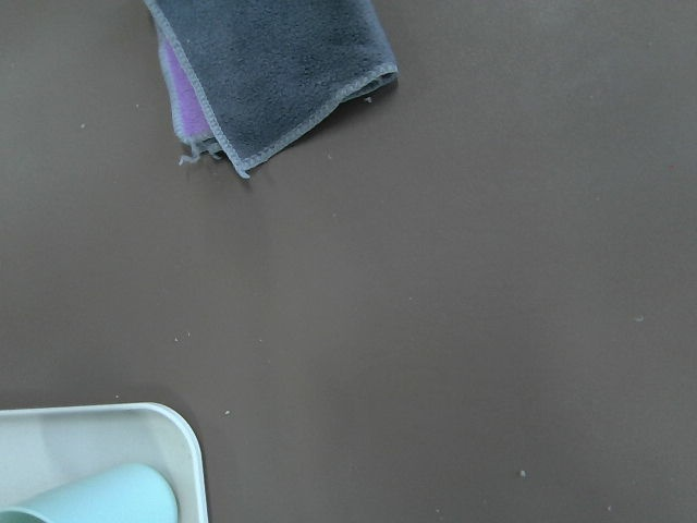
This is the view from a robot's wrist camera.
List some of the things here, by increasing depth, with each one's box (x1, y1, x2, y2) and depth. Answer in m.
1. gray cloth: [145, 0, 398, 178]; 0.280 m
2. light blue cup: [0, 463, 178, 523]; 0.280 m
3. white tray: [0, 403, 208, 523]; 0.329 m

